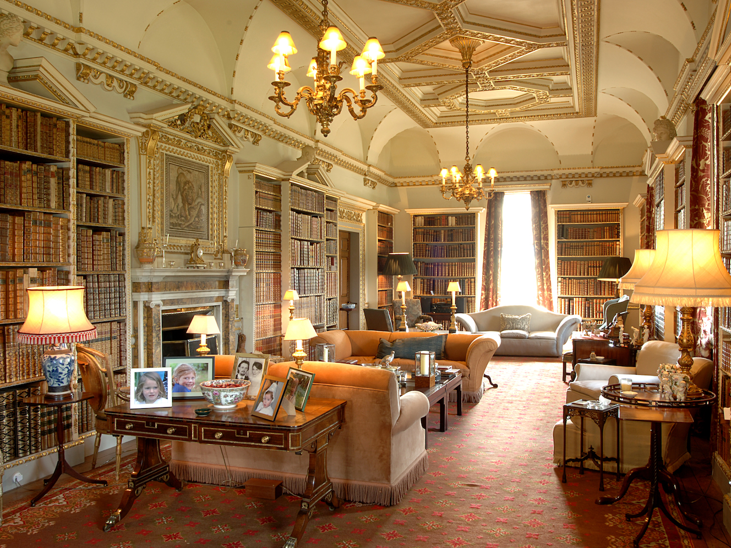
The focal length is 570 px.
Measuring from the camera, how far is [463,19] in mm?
6714

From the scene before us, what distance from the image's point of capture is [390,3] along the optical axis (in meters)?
6.29

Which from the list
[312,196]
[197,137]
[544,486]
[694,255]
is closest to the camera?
[694,255]

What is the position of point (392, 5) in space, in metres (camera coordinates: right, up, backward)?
(0.30, 3.02, -6.35)

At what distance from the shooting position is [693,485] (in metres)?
4.30

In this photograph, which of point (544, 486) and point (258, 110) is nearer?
point (544, 486)

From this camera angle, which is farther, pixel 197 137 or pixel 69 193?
pixel 197 137

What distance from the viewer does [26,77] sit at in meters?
4.40

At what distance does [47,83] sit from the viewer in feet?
14.7

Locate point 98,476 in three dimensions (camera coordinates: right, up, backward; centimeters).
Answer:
(-213, -161, -456)

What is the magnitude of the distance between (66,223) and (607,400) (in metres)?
4.62

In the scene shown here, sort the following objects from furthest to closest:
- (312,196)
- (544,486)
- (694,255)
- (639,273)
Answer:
(312,196), (639,273), (544,486), (694,255)

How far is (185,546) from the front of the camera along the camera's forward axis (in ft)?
10.9

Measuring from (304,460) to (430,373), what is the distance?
1948 millimetres

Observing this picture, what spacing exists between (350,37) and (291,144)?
2033mm

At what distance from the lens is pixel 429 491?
4.19m

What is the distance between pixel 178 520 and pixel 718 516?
11.7ft

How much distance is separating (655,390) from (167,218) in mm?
4814

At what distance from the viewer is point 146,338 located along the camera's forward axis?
561 centimetres

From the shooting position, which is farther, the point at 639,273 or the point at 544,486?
the point at 639,273

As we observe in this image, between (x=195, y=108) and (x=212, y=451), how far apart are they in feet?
12.7

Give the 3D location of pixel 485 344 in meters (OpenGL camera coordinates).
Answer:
(1.51, -0.89, -7.14)

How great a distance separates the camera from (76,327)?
162 inches
